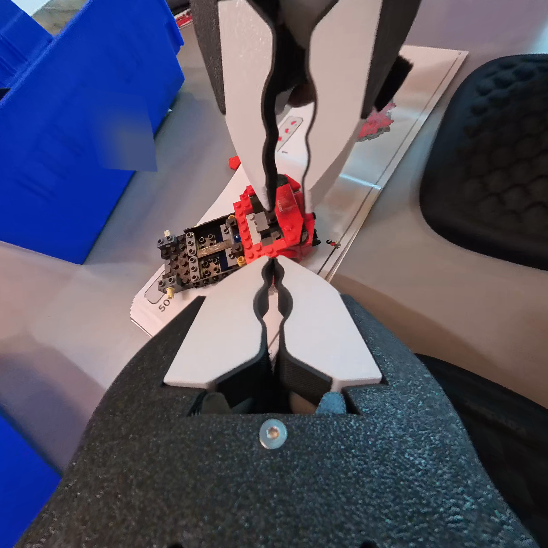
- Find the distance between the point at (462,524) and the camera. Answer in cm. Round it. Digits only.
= 4
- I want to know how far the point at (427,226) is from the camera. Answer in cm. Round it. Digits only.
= 17
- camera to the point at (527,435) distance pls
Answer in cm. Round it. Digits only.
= 10
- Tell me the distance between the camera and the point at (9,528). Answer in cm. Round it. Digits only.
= 11
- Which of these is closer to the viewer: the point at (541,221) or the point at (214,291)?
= point at (214,291)
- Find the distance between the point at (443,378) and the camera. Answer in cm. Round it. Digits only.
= 12
